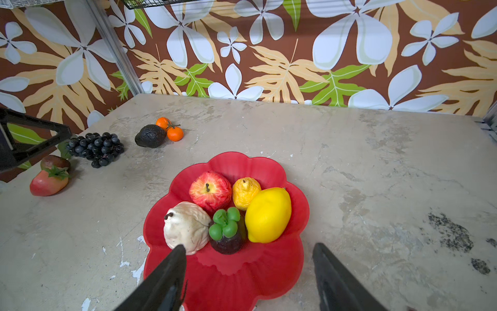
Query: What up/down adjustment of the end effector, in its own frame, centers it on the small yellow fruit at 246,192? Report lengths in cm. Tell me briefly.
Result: Shift 10.0 centimeters down.
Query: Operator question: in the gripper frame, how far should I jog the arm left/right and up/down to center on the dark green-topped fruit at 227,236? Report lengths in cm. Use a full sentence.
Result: It's 2.7 centimeters to the left and 11.8 centimeters down in the gripper's frame.
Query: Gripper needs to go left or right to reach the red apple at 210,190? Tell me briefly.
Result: Easy: left.
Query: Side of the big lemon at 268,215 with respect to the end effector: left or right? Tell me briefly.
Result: I'd say right.
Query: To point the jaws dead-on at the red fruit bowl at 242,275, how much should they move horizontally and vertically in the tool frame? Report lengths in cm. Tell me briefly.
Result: About 0.6 centimeters to the left and 16.9 centimeters down.
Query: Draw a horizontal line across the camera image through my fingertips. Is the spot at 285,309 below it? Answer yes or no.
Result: Yes.
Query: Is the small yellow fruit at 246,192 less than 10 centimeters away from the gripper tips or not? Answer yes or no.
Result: No
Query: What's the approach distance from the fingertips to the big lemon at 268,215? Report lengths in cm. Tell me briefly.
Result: The big lemon at 268,215: 12.4 centimeters.
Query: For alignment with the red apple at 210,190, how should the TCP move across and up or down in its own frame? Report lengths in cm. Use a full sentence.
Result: It's 5.9 centimeters to the left and 9.0 centimeters down in the gripper's frame.
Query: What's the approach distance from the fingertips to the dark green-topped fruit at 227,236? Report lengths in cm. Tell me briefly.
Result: 10.9 centimeters forward.
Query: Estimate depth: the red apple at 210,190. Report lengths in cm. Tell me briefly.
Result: 28.5 centimeters, roughly.
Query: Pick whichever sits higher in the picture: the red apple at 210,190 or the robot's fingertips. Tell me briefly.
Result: In the picture, the red apple at 210,190 appears higher than the robot's fingertips.
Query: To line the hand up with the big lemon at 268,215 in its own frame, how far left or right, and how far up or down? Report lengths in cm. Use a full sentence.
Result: Move the gripper 3.2 centimeters to the right and 9.7 centimeters down.
